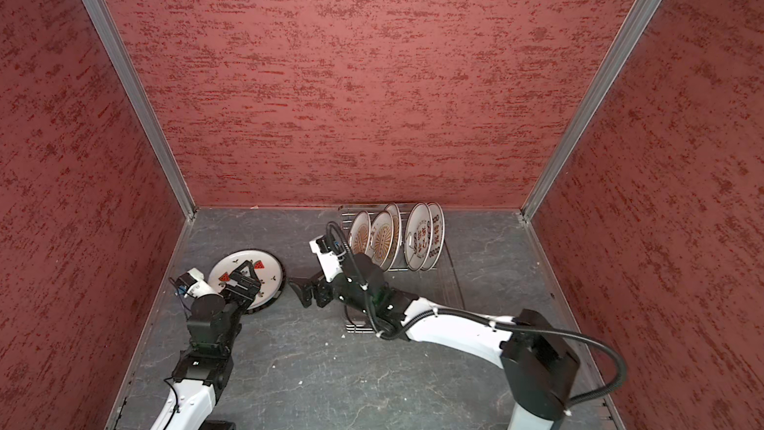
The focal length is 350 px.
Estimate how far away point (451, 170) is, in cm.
115.4
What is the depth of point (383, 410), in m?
0.826
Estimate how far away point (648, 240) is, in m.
0.791
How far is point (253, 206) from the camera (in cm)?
127.6
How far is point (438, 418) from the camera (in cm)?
81.5
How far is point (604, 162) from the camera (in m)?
0.921
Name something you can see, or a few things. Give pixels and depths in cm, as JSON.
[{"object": "white plate red black characters", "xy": [419, 237], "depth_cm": 105.8}, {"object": "patterned white plate", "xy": [438, 225], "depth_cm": 101.2}]
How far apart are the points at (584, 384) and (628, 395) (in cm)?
9.3
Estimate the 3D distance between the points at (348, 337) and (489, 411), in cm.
37.5
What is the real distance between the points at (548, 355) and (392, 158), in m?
0.757
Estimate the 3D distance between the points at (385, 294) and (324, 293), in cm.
13.6
